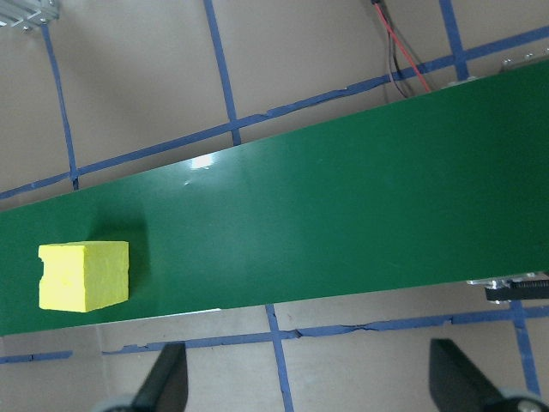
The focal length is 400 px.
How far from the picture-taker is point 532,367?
1.181 ft

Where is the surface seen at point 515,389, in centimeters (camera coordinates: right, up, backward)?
(22.0, -17.0, -36.5)

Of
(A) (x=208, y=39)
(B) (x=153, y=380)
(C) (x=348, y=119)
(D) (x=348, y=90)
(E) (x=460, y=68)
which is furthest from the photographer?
(A) (x=208, y=39)

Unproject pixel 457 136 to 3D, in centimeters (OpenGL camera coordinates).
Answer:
(14.0, 5.4, -31.0)

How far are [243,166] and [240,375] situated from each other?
0.25 meters

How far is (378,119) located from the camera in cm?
32.9

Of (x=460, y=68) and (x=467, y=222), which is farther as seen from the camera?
(x=460, y=68)

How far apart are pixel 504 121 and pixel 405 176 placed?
0.08 meters

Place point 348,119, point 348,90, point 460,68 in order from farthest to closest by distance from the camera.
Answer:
point 348,90
point 460,68
point 348,119

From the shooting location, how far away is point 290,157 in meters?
0.35

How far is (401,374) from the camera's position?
40.0 cm

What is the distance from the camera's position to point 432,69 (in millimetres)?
379

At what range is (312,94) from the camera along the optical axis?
41.9cm

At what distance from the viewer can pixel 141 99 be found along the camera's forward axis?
0.49 m

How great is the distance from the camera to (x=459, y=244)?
0.31 m

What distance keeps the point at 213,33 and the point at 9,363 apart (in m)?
0.56

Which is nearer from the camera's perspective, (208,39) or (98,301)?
(98,301)

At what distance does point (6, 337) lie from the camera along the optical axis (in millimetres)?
592

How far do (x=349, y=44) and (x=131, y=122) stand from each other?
28.1 cm

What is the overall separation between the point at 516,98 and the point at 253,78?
26.0 centimetres

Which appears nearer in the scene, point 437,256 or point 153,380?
point 153,380

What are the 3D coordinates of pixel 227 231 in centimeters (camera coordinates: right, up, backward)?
(-4.8, -2.5, -37.8)
